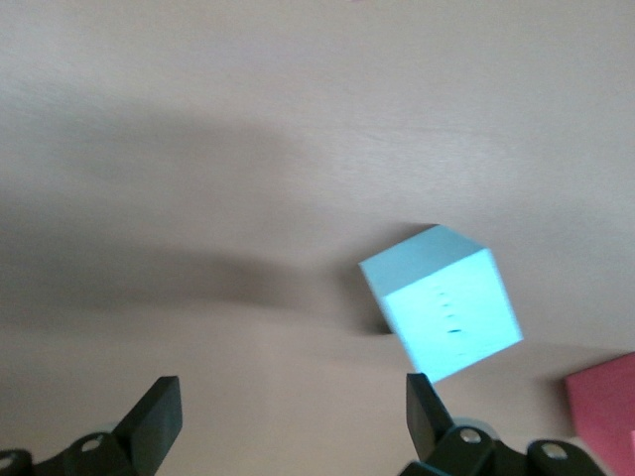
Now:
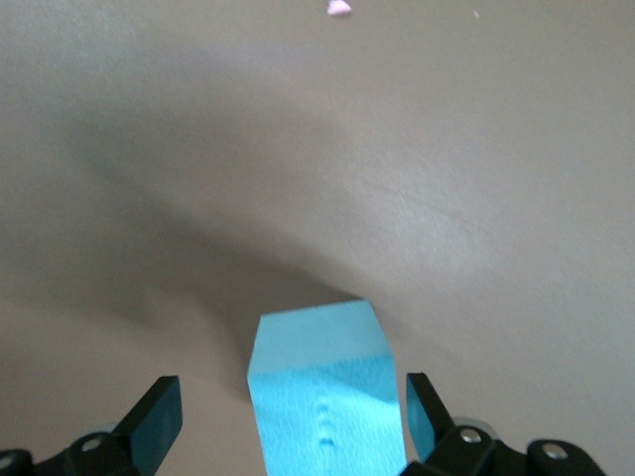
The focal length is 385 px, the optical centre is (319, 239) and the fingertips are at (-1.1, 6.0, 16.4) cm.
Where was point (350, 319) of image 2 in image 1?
[435, 240]
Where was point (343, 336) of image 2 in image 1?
[438, 252]
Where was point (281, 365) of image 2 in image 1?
[402, 283]
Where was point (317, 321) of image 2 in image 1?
[410, 250]
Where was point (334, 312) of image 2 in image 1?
[419, 240]
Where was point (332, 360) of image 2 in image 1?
[440, 268]
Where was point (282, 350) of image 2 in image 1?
[395, 275]
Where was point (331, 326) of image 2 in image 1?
[424, 249]
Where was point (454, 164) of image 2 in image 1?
[480, 91]
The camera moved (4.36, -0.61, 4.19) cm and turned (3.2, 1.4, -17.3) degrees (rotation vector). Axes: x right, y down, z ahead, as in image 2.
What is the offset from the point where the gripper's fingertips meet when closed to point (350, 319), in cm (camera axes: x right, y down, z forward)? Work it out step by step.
In image 1: (435, 240)
Lens distortion: small
With the camera's turn undone = (435, 240) rotated by (-3.2, -1.4, 17.3) degrees = (417, 294)
Shift in x = 417 - 350 = 67 px
Pixels from centre = 417 - 319 = 98 px
Depth = (focal length * move right - pixels from centre * move ahead) / shift = (385 * 4.36 - 98 * 4.19) / 67 = (1678.6 - 410.62) / 67 = 1267.98 / 67 = 18.9 cm
Right of the camera = (x - centre x) * depth / focal length = (350 - 319) * 18.9 / 385 = 1.5 cm
Down from the camera = (y - centre y) * depth / focal length = (319 - 239) * 18.9 / 385 = 3.9 cm
Offset = (right, down, depth) - fingertips = (1.5, 3.9, 18.9) - (-1.1, 6.0, 16.4) = (2.6, -2.1, 2.5) cm
Would the fingertips close on that exact spot? no
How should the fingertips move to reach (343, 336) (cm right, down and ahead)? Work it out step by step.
In image 1: (438, 252)
Lens distortion: small
With the camera's turn undone = (438, 252) rotated by (-3.2, -1.4, 17.3) degrees = (416, 307)
Shift in x = 416 - 343 = 73 px
Pixels from centre = 416 - 319 = 97 px
Depth = (focal length * move right - pixels from centre * move ahead) / shift = (385 * 4.36 - 97 * 4.19) / 73 = (1678.6 - 406.43) / 73 = 1272.17 / 73 = 17.4 cm
Right of the camera = (x - centre x) * depth / focal length = (343 - 319) * 17.4 / 385 = 1.1 cm
Down from the camera = (y - centre y) * depth / focal length = (336 - 239) * 17.4 / 385 = 4.4 cm
Offset = (right, down, depth) - fingertips = (1.1, 4.4, 17.4) - (-1.1, 6.0, 16.4) = (2.2, -1.6, 1.0) cm
Would the fingertips close on that exact spot? maybe
